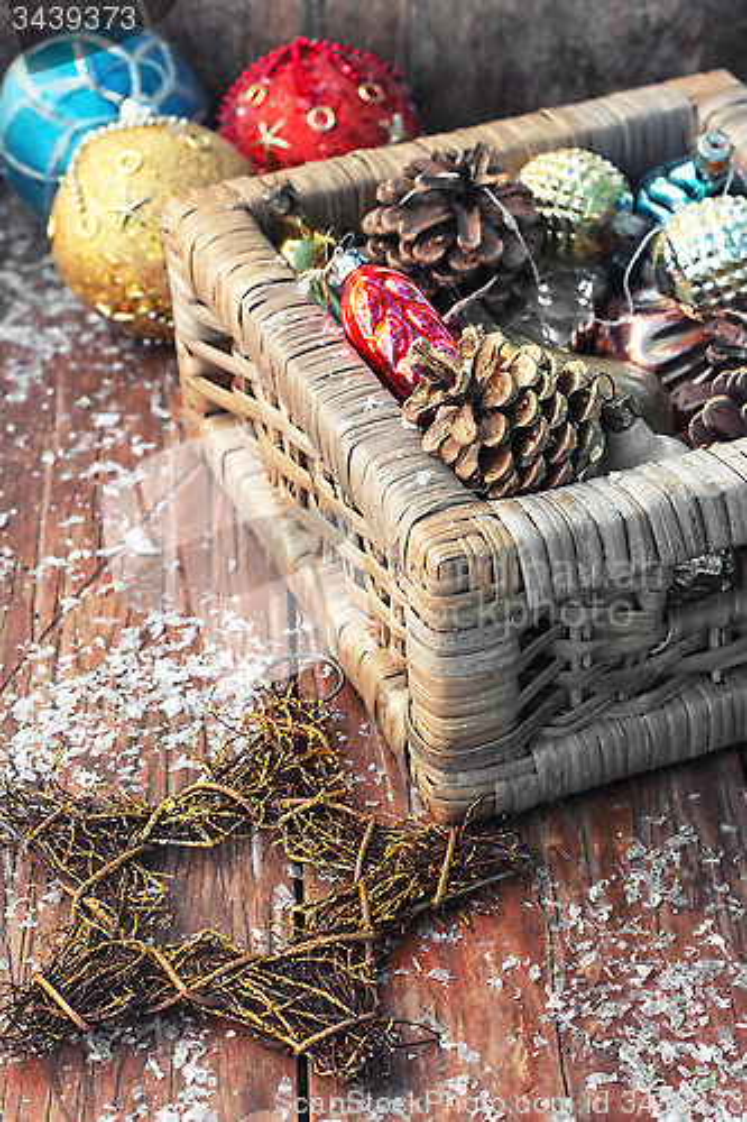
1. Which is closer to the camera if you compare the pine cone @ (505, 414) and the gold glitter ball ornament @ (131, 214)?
Pretty sure it's the pine cone.
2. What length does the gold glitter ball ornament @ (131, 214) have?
3.0 in, roughly.
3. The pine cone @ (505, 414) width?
1.7 in wide.
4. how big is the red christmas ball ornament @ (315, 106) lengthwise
Probably 2.9 in.
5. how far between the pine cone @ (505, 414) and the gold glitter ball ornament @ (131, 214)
It comes to 8.5 in.
